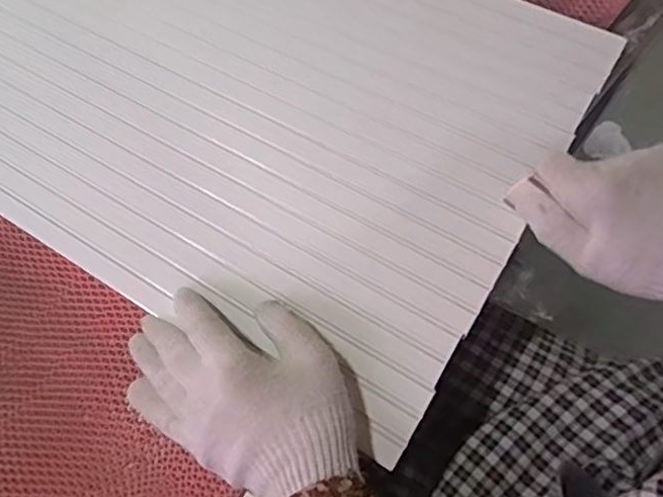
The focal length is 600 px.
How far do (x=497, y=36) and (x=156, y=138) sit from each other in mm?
288

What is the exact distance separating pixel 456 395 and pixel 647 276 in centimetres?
16.6

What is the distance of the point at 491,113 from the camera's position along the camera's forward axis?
1.519 ft

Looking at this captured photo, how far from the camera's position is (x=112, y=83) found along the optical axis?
0.490 meters

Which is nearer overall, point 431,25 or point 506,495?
point 506,495

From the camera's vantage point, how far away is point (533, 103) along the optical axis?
1.522 feet

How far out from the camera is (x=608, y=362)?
1.542 feet

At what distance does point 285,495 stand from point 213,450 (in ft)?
0.176

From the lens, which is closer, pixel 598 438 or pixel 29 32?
pixel 598 438

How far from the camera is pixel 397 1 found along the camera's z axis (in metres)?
0.507

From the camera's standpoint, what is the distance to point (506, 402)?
1.492 ft

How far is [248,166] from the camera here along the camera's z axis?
0.457m

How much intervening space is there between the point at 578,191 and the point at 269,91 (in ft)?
0.805

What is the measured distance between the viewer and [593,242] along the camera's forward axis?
0.378 metres

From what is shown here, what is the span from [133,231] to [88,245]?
0.035m

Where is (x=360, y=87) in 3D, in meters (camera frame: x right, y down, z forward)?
(0.023, -0.130, 0.481)

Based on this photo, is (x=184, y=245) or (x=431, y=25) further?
(x=431, y=25)

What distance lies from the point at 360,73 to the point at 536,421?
297mm

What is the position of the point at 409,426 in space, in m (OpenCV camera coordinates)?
(0.049, 0.113, 0.384)

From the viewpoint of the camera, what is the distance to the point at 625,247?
1.213 ft

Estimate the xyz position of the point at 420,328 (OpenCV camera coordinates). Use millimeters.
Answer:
(59, 53, 407)
